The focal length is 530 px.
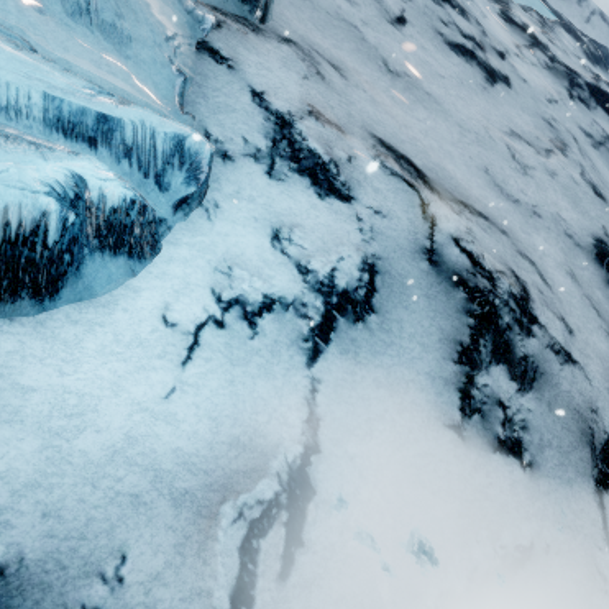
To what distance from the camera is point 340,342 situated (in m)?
4.49

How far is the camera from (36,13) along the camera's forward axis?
406cm

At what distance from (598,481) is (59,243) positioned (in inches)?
216

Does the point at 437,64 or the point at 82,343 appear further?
the point at 437,64

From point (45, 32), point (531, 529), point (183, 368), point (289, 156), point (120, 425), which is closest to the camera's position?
point (120, 425)

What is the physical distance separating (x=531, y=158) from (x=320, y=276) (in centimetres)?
746

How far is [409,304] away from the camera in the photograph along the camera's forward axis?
5187 mm

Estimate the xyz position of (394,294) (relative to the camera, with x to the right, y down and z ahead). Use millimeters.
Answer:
(918, -100, 5143)

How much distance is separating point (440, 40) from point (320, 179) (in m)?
8.08

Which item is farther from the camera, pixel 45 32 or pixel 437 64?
pixel 437 64

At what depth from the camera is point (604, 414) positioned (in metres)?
5.84

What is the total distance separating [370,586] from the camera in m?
3.51

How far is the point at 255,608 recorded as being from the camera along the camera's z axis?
3022mm

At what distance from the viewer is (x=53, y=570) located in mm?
2558

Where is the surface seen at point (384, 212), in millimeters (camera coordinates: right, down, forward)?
(899, -1004, 5647)

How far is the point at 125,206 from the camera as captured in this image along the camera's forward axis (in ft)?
11.3

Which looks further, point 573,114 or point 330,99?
point 573,114

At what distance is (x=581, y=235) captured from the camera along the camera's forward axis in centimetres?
930

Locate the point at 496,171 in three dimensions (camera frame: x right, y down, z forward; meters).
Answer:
(3.35, -2.31, 8.72)

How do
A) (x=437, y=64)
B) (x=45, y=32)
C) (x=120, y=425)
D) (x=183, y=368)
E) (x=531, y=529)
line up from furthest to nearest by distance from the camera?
(x=437, y=64)
(x=531, y=529)
(x=45, y=32)
(x=183, y=368)
(x=120, y=425)

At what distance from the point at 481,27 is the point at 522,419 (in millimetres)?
12557

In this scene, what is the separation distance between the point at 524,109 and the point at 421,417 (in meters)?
11.0

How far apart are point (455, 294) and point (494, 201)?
126 inches
